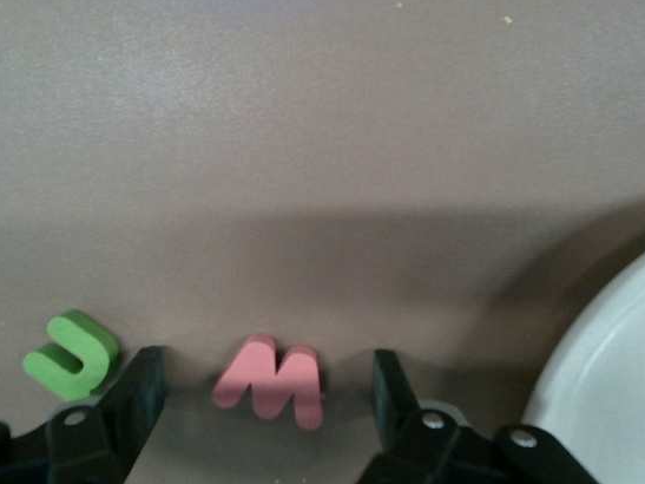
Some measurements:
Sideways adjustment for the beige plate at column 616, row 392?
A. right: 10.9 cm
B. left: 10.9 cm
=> A.
